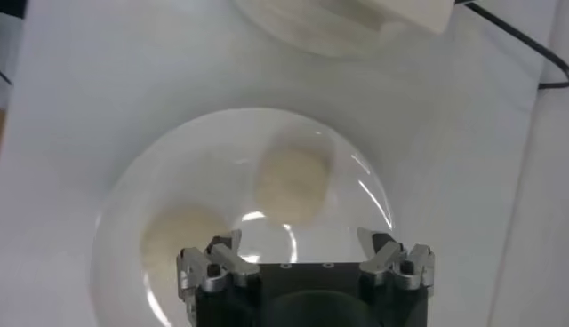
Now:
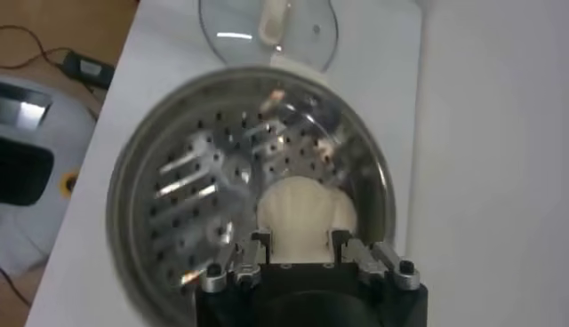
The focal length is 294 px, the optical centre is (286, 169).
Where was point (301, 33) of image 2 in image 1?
out of view
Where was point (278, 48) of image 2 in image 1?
out of view
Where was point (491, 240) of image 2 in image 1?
out of view
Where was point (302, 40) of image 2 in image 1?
out of view
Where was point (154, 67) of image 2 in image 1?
out of view
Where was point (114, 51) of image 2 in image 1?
out of view
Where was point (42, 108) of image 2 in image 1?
out of view
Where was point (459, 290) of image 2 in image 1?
out of view
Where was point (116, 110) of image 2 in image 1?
out of view
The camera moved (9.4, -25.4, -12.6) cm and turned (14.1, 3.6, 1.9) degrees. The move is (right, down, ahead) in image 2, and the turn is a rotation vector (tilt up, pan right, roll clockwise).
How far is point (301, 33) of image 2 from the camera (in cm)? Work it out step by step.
In image 1: out of view, so can't triangulate
Estimated depth ≈ 60.4 cm
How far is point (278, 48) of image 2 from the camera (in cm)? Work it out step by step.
In image 1: out of view, so can't triangulate
Estimated depth ≈ 58.1 cm
